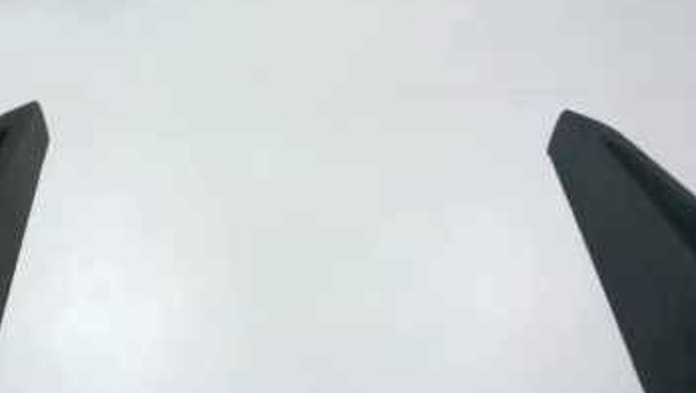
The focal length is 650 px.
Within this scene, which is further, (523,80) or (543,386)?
(523,80)

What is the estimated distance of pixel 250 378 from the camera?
24.2cm

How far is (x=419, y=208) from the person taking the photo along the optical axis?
0.302 metres

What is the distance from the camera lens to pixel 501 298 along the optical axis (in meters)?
0.272

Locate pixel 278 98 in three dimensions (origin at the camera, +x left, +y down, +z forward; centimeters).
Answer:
(3.9, -5.4, 35.4)

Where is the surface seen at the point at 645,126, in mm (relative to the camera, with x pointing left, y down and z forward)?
(-146, -36, 346)

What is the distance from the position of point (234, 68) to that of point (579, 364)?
233mm

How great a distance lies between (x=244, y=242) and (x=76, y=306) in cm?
7.6

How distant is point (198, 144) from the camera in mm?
326

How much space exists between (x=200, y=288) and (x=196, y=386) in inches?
1.71

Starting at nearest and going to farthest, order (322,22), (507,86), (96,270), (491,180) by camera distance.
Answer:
1. (96,270)
2. (491,180)
3. (507,86)
4. (322,22)

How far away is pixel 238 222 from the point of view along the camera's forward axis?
292 mm

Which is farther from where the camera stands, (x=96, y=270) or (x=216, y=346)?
(x=96, y=270)

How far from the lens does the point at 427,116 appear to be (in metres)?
0.346

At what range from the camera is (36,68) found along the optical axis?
0.367 m

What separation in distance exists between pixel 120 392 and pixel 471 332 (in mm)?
135

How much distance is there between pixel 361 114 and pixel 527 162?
0.277 feet

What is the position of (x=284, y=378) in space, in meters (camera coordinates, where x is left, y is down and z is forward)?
(0.024, 0.067, 0.243)

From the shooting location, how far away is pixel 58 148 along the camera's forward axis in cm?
32.1

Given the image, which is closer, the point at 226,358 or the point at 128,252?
the point at 226,358

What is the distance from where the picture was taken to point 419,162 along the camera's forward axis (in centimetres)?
32.3

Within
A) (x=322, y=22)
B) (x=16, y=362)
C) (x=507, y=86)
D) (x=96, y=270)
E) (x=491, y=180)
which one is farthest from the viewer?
(x=322, y=22)

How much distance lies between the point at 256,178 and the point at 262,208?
0.065 ft
